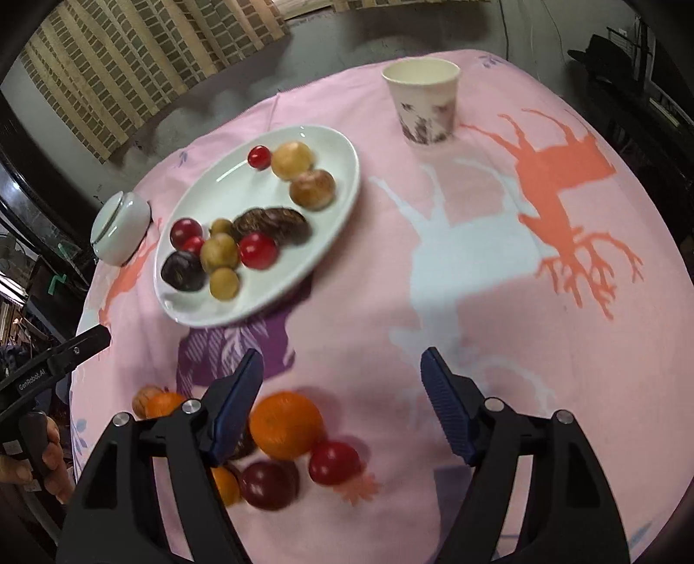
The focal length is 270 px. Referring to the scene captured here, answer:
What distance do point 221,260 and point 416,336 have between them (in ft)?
0.57

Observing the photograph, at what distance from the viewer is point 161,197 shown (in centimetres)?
38.7

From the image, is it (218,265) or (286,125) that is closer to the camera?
(218,265)

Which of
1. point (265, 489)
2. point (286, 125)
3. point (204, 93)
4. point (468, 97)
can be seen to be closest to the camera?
point (265, 489)

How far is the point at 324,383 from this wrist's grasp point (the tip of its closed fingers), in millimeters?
58

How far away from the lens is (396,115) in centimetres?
27.2

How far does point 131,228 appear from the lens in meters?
0.33

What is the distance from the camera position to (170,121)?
0.72 m

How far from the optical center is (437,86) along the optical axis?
16.1 cm

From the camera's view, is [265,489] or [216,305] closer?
[265,489]

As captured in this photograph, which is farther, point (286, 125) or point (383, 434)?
point (286, 125)

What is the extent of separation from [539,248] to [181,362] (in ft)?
1.07

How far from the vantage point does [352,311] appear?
192 mm

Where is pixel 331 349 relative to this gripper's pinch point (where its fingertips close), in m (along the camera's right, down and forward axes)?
(-0.010, 0.010, 0.056)

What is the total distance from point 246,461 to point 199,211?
29.4 centimetres

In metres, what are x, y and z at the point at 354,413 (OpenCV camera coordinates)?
(0.007, 0.085, 0.161)

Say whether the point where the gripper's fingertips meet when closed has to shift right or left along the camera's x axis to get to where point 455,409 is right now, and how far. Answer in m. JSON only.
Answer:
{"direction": "right", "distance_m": 0.035}

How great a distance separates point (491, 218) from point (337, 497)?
9.09 inches

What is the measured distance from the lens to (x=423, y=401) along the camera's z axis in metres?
0.15

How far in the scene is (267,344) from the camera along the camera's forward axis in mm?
201

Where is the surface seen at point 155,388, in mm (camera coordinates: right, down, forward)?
(-187, 104, 201)

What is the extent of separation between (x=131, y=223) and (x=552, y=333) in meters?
0.55

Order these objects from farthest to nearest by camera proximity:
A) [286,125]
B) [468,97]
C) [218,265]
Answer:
[286,125] > [468,97] > [218,265]

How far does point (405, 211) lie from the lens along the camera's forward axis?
21.2 centimetres

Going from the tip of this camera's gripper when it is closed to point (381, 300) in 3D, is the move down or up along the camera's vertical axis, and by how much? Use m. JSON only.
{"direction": "up", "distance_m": 0.025}

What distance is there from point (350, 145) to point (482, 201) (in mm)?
130

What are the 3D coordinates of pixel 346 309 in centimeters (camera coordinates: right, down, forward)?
(0.2, 1.9, 19.4)
